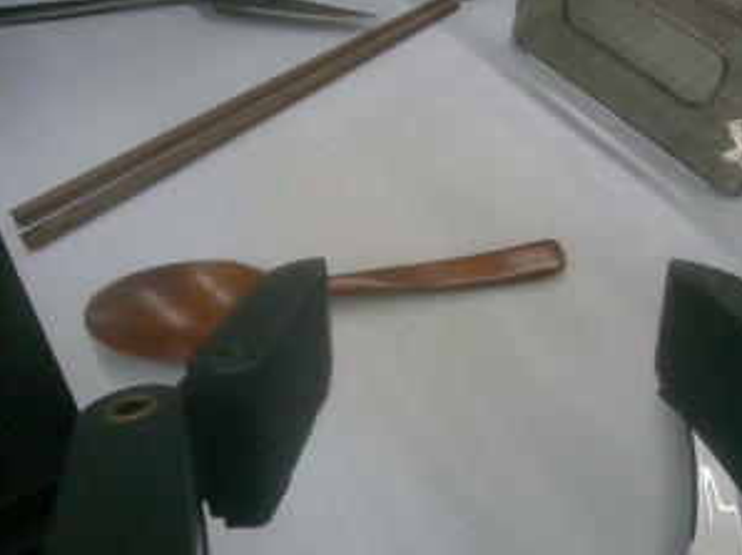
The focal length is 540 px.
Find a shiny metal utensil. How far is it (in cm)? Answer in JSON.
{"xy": [18, 13], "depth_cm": 30.0}
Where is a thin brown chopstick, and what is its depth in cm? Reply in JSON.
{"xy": [90, 192], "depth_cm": 24.5}
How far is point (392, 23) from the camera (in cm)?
30.7
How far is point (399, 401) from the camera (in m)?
0.200
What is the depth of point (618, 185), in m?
0.255
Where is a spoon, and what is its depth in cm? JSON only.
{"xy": [158, 312], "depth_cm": 19.2}
